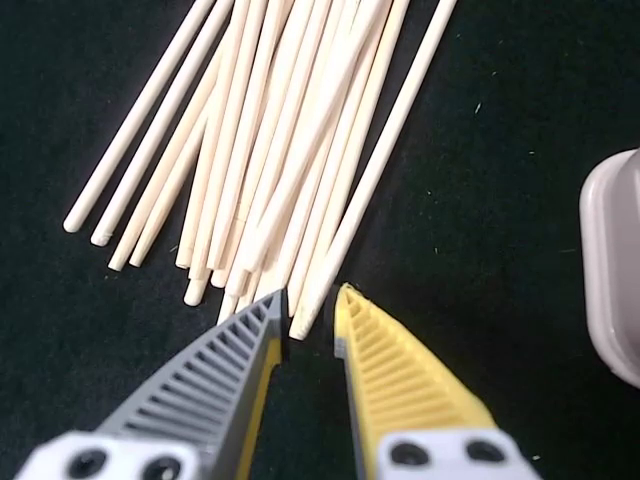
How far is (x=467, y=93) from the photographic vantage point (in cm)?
15.4

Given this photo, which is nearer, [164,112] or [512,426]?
[512,426]

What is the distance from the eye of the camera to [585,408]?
12.9 cm

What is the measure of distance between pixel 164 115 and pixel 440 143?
3.90 inches

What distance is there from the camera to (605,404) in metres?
0.129

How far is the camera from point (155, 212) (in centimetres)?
16.0

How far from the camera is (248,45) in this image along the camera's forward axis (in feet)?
0.540

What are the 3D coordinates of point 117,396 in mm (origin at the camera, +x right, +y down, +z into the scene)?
(-64, 54, 152)

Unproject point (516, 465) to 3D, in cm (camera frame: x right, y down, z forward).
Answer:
(3.0, 3.3, 6.5)

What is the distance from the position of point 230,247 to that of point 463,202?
0.077 m

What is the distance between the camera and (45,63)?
0.184 m

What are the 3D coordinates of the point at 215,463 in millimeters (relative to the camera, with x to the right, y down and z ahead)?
(-15, 38, 75)

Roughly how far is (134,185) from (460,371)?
12.6 centimetres

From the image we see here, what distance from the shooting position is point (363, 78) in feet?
0.515

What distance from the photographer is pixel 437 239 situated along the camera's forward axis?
0.477 ft

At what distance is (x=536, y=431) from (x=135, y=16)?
0.665ft

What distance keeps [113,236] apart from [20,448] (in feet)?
0.254

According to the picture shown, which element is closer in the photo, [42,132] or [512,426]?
[512,426]

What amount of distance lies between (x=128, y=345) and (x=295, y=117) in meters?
0.096

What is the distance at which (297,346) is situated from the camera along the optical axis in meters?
0.146
